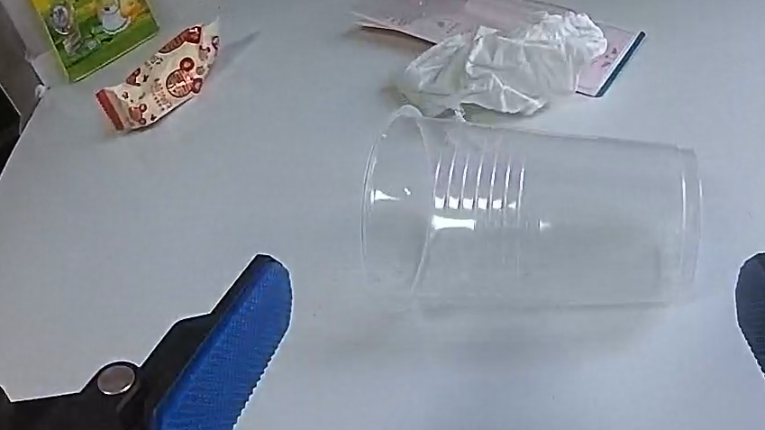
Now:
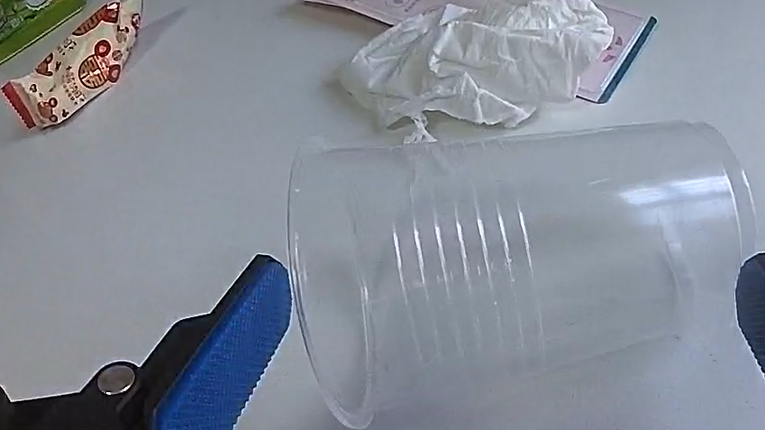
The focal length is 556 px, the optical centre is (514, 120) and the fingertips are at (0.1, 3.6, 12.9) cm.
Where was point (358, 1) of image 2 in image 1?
[408, 25]
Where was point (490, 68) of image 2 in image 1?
[511, 69]
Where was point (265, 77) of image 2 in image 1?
[333, 86]
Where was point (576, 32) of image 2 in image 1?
[575, 41]
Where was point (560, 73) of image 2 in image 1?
[563, 72]
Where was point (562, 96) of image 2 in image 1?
[565, 89]
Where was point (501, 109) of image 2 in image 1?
[520, 101]
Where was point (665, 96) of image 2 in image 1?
[655, 97]
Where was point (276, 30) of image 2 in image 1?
[339, 49]
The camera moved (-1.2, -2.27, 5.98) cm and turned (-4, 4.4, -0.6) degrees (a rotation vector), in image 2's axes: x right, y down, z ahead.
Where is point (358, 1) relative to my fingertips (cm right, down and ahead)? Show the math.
Same point in image 1: (408, 25)
Lens distortion: too large to triangulate
Estimated depth ≈ 25.7 cm
Right of the camera ≈ -7.5 cm
Down from the camera ≈ -5.7 cm
Offset = (right, down, depth) - fingertips = (-7.5, -5.7, 25.7) - (0.1, 3.6, 12.9) = (-7.6, -9.3, 12.8) cm
Is that point where the fingertips would close? no
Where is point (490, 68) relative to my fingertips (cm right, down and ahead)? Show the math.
Same point in image 1: (511, 69)
Lens distortion: small
Corrected for the turn = (511, 69) rotated by (4, -4.4, 0.6) degrees = (469, 29)
Parallax in y = 29 - 68 = -39 px
Pixels from centre = 29 - 120 = -91 px
Depth = (focal length * move down - pixels from centre * move ahead) / parallax = (556 * (-2.27) - (-91) * 5.98) / (-39) = (-1262.12 - (-544.18)) / (-39) = -717.94 / (-39) = 18.4 cm
Right of the camera = (x - centre x) * depth / focal length = (490 - 514) * 18.4 / 556 = -0.8 cm
Down from the camera = (y - centre y) * depth / focal length = (68 - 120) * 18.4 / 556 = -1.7 cm
Offset = (right, down, depth) - fingertips = (-0.8, -1.7, 18.4) - (0.1, 3.6, 12.9) = (-0.9, -5.3, 5.5) cm
Is that point where the fingertips would close? no
